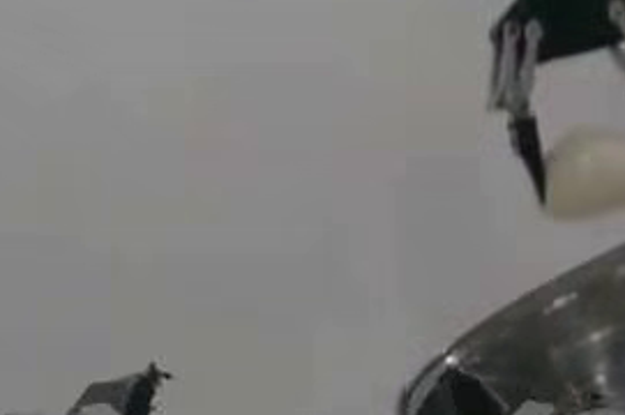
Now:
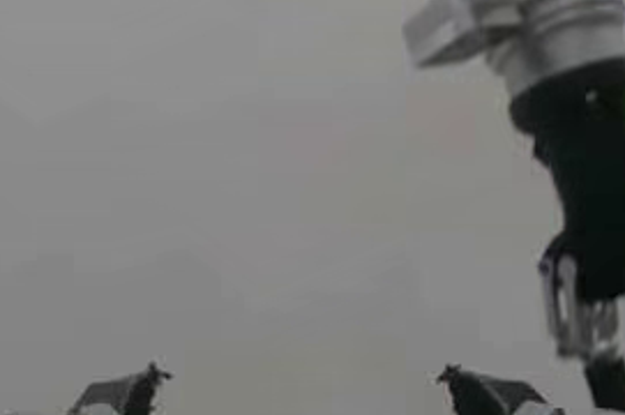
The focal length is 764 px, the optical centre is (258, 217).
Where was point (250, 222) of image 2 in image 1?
[199, 123]
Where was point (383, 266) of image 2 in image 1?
[333, 163]
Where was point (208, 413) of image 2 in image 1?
[165, 311]
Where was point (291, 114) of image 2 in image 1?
[237, 13]
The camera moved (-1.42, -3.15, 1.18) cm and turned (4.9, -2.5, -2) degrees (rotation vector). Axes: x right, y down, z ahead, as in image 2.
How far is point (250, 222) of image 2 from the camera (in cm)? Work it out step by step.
Match in image 1: (199, 123)
Lens distortion: small
Without the rotation = (199, 123) rotated by (-4.9, 2.5, 2) degrees = (235, 188)
Shift in y = 188 − 222 = -34 px
Pixels from centre = 188 − 217 = -29 px
Depth = (focal length × move down − pixels from centre × move ahead) ÷ shift = (764 × (-3.15) − (-29) × 1.18) ÷ (-34) = (-2406.6 − (-34.22)) ÷ (-34) = -2372.38 ÷ (-34) = 69.8 cm
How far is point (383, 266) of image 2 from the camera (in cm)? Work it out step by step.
Match in image 1: (333, 163)
Lens distortion: small
Without the rotation = (333, 163) rotated by (-4.9, 2.5, 2) degrees = (367, 232)
Shift in y = 232 − 266 = -34 px
Pixels from centre = 232 − 217 = 15 px
Depth = (focal length × move down − pixels from centre × move ahead) ÷ shift = (764 × (-3.15) − 15 × 1.18) ÷ (-34) = (-2406.6 − 17.7) ÷ (-34) = -2424.3 ÷ (-34) = 71.3 cm
